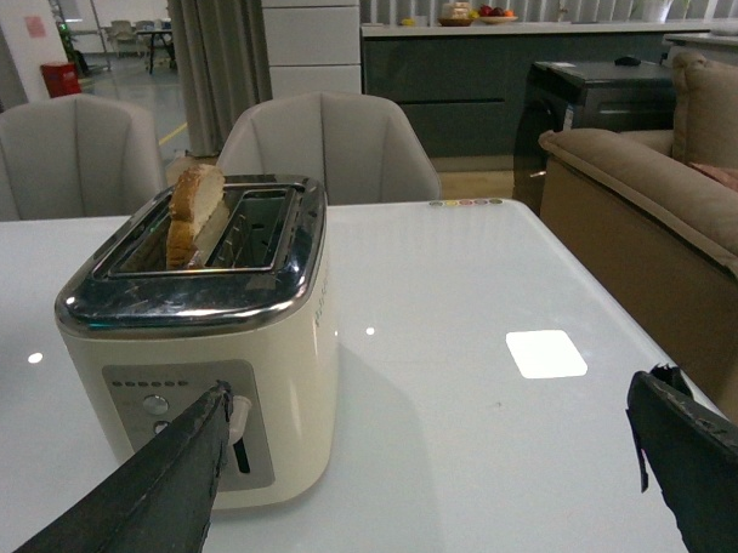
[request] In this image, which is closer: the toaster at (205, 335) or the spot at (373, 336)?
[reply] the toaster at (205, 335)
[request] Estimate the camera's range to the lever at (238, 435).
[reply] approximately 25.4 centimeters
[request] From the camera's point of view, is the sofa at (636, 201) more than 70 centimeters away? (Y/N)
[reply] Y
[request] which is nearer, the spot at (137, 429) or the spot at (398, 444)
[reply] the spot at (137, 429)
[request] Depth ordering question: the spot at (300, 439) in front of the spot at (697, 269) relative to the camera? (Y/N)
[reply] Y
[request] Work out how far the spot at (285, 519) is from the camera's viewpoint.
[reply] approximately 35.5 centimeters
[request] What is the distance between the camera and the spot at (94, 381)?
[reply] approximately 27.0 centimeters
